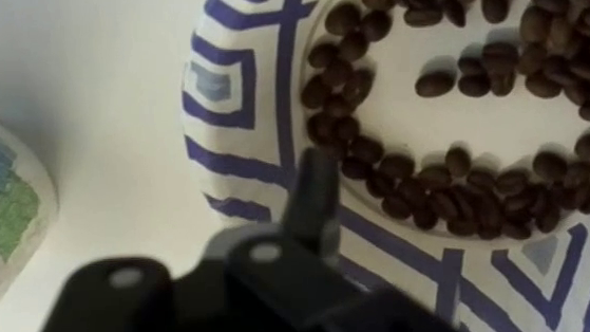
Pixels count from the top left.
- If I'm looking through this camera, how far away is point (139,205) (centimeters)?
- Roughly 27.5cm.
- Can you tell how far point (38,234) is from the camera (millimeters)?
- I'd estimate 274mm.
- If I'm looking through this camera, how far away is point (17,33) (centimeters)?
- That's 25.2cm.
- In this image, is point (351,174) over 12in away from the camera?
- no
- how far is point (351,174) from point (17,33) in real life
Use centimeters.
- 11.3cm or so.
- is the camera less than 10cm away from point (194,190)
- no
